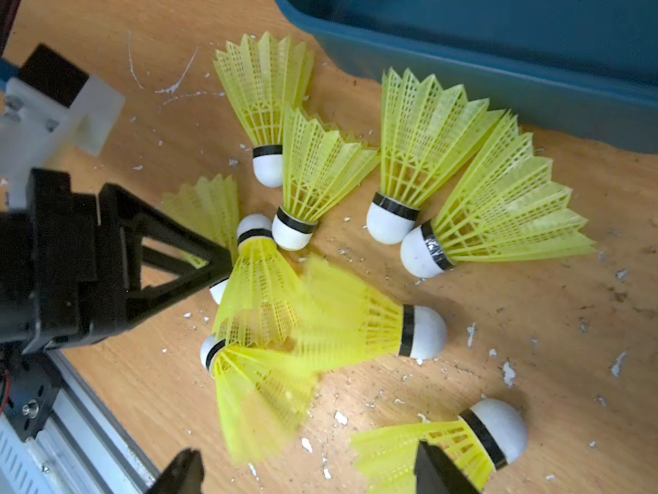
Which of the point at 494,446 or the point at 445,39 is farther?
the point at 445,39

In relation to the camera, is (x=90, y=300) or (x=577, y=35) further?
(x=577, y=35)

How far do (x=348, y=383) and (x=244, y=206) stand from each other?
0.14 metres

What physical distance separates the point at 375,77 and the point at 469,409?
18.1cm

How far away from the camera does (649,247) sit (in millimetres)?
174

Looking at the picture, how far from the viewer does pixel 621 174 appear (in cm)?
18.2

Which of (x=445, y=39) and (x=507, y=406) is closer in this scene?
(x=507, y=406)

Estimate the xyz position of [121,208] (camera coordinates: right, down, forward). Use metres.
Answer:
(-0.096, -0.016, 0.153)

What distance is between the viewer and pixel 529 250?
16.8cm

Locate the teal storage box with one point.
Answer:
(552, 82)

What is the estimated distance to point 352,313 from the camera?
0.637 feet

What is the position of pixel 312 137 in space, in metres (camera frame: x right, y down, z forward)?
(-0.011, -0.060, 0.211)

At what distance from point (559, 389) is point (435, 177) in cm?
11.3

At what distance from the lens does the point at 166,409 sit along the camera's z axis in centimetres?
25.4

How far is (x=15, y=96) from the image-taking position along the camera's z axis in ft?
0.52

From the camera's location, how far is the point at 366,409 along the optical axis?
204 millimetres

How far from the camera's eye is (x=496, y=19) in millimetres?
210

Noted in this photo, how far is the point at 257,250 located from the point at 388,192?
8.7cm

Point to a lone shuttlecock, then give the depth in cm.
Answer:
(491,434), 16.3 cm
